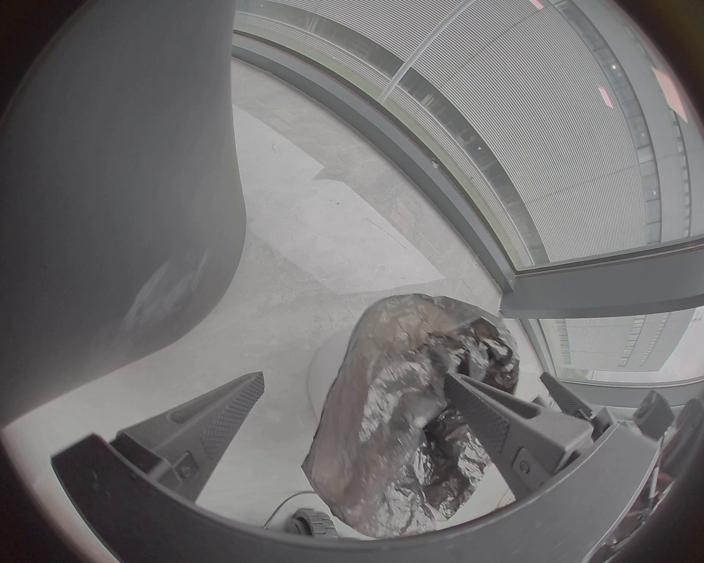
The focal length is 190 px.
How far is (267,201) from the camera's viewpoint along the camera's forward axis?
0.293 m

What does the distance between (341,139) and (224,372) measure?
1.623ft

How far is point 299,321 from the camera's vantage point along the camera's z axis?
30.3cm

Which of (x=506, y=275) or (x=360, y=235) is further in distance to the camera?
(x=506, y=275)

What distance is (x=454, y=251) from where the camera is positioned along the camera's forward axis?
1.466 ft

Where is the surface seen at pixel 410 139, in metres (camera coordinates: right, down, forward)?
(0.137, -0.340, 0.372)

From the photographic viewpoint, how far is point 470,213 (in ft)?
1.405

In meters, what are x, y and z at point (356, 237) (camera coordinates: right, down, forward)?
(0.008, -0.086, 0.349)

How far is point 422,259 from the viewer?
1.329 feet

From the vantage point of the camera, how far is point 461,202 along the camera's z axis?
416mm

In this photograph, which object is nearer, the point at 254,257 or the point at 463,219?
the point at 254,257

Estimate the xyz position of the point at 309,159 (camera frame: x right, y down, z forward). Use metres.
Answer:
(-0.081, -0.238, 0.320)

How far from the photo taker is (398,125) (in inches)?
14.41

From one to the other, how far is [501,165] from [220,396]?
618 mm

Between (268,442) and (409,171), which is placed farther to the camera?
(409,171)

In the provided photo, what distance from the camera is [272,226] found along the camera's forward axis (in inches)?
11.63

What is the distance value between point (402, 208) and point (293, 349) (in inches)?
13.90

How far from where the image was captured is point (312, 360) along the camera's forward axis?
0.306 metres

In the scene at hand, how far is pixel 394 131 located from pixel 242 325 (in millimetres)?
498

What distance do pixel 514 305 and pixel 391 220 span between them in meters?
0.463

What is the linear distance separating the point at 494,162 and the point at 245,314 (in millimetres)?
634
